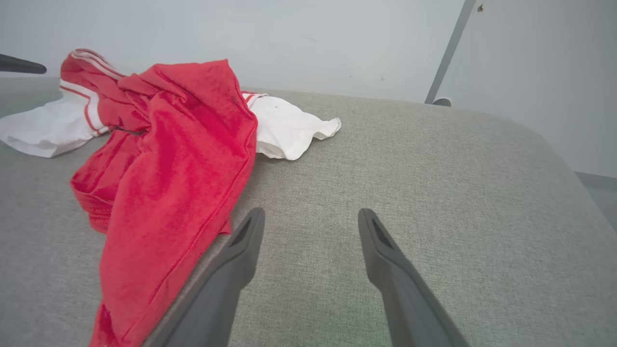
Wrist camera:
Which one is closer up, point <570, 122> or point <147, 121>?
Point <147, 121>.
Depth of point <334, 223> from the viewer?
Approx. 0.194 metres.
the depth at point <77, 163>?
Approx. 0.234 metres.
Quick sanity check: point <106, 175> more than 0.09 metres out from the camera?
Yep.
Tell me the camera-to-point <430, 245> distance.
Approx. 0.182 metres.
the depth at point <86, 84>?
Approx. 0.275 metres.
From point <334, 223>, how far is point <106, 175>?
Approx. 0.198 metres.
